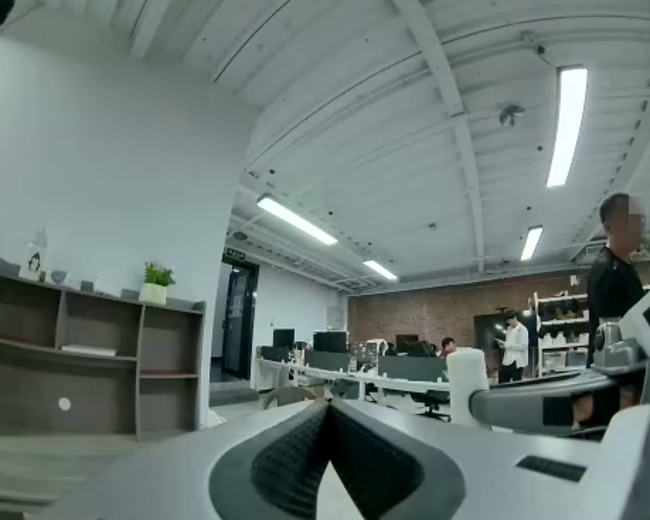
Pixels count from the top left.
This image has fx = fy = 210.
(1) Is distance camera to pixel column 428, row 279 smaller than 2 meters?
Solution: No.
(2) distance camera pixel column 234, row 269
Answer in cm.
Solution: Maybe 429.2 centimeters.
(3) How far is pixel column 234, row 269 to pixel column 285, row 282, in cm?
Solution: roughly 113.3 centimeters
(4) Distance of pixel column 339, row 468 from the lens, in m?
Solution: I'd estimate 0.078 meters.
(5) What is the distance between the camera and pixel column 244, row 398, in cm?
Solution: Roughly 302.3 centimeters.
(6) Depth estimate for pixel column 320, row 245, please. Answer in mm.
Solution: Somewhere near 3845 millimeters.
